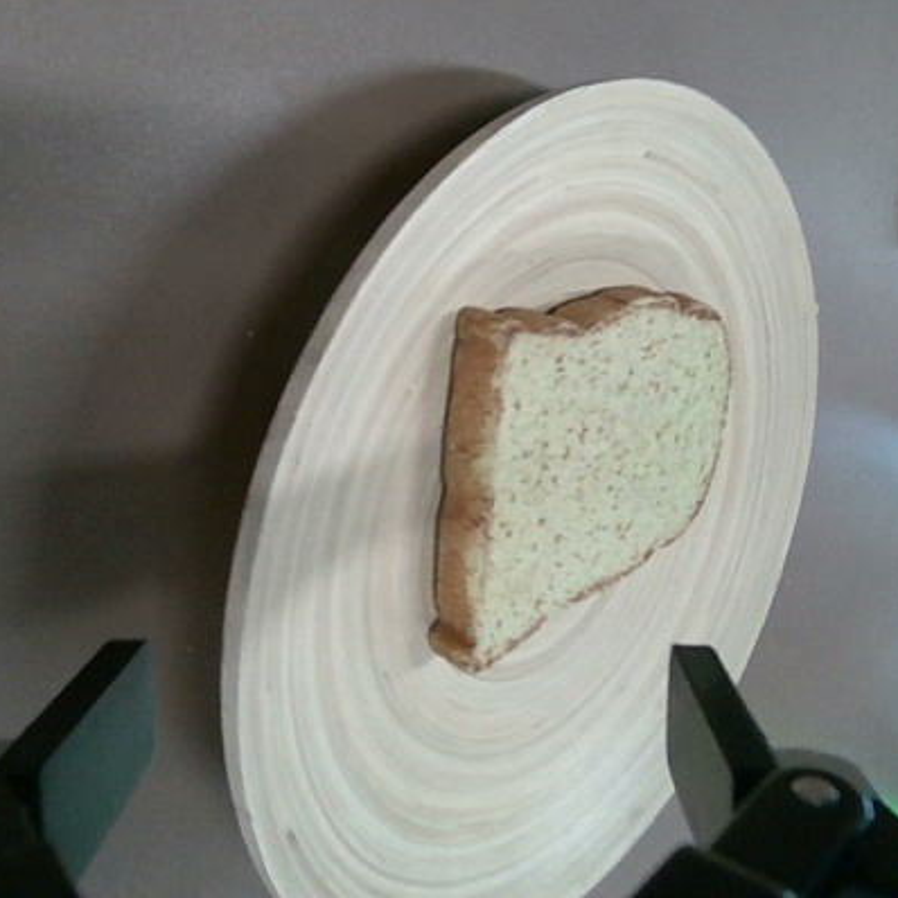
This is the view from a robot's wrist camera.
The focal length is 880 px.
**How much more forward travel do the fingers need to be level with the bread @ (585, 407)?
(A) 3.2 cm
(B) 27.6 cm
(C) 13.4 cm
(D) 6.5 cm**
C

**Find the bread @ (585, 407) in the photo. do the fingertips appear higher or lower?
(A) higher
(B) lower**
B

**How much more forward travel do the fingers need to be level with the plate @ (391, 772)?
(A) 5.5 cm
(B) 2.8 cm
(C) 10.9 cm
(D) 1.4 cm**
C

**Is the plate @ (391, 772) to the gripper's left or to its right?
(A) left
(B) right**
A

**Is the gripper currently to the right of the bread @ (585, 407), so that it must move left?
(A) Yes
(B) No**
B

